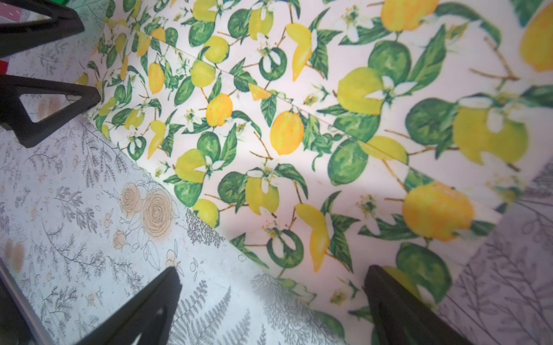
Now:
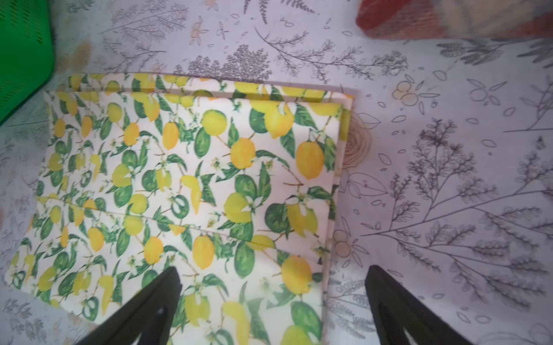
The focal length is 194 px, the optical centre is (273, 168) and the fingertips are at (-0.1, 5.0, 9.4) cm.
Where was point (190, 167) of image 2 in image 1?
[305, 13]
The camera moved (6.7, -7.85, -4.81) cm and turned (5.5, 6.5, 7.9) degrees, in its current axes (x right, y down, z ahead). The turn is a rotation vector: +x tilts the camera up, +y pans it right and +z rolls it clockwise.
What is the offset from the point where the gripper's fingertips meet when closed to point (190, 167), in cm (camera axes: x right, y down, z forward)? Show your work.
Same point in image 1: (305, 13)
Lens distortion: small
Without the rotation = (305, 13) rotated by (-5.5, -6.5, -7.9) degrees = (263, 41)
Shift in y = 41 - 167 = -126 px
Pixels from centre = 41 - 168 = -127 px
Depth = (focal length · move down - pixels from centre · move ahead) / shift = (194 · (-7.85) - (-127) · (-4.81)) / (-126) = (-1522.9 - 610.87) / (-126) = -2133.77 / (-126) = 16.9 cm
Right of the camera = (x - centre x) · depth / focal length = (190 - 273) · 16.9 / 194 = -7.2 cm
Down from the camera = (y - centre y) · depth / focal length = (167 - 168) · 16.9 / 194 = -0.1 cm
From the fingertips = (right, down, depth) - fingertips = (-7.2, -0.1, 16.9) - (-0.1, 5.0, 9.4) = (-7.1, -5.1, 7.5) cm
Between the fingers? no
